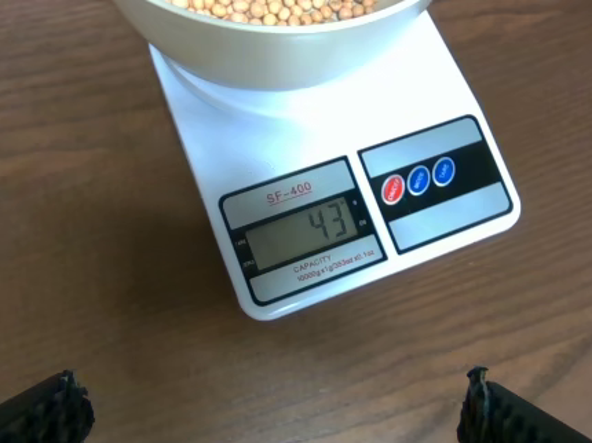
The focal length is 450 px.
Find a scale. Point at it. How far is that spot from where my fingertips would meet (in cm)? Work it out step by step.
Where the fingertips would meet: at (274, 406), depth ≈ 9.5 cm
Scale: at (353, 179), depth ≈ 22.1 cm
Forward = object depth - fingertip depth = 22.1 - 9.5 = 12.6 cm
Right of the fingertips ≈ 3.7 cm
Down from the fingertips ≈ -6.8 cm
Total distance = √(forward² + right² + down²) = √(12.6² + 3.7² + (-6.8)²) = 14.8 cm
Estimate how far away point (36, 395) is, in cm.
8.0
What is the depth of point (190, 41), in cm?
15.5
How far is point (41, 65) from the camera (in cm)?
24.8
